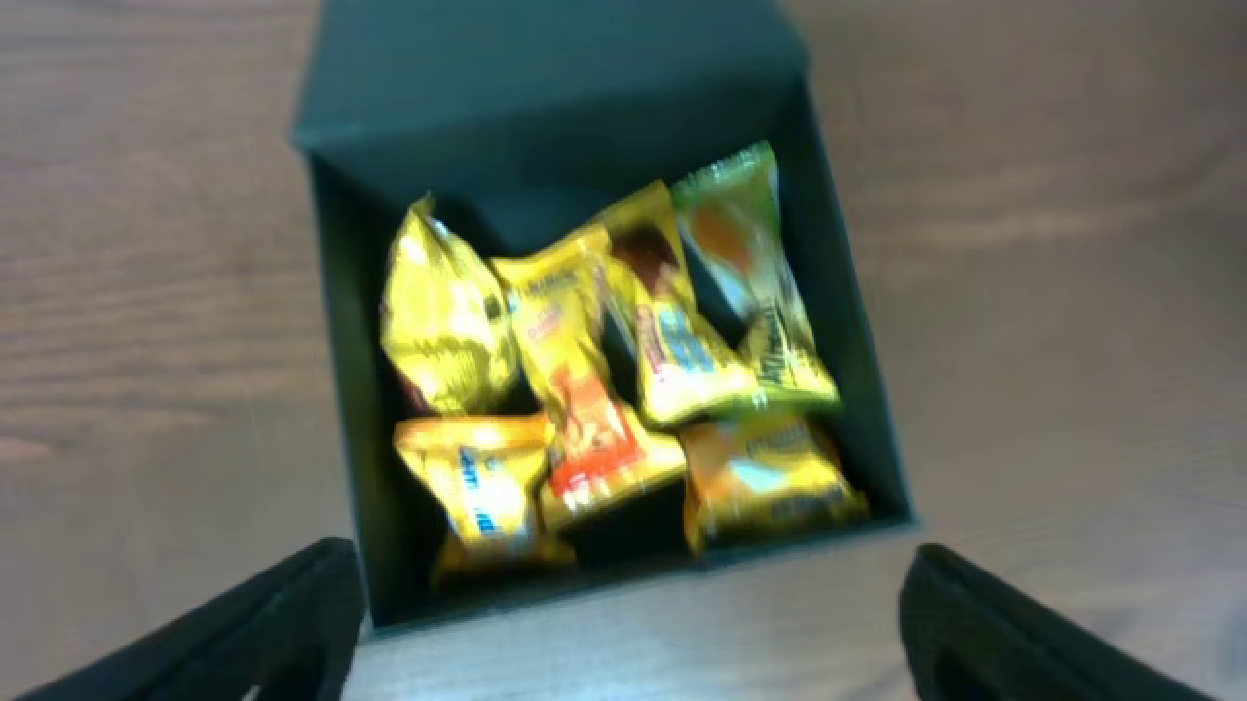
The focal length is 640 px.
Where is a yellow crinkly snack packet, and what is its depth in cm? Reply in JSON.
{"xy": [474, 456], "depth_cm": 25.3}
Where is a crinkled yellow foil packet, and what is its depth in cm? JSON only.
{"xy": [449, 341], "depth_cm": 28.1}
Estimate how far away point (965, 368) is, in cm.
31.2
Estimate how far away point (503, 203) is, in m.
0.311
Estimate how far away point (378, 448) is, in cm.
24.8
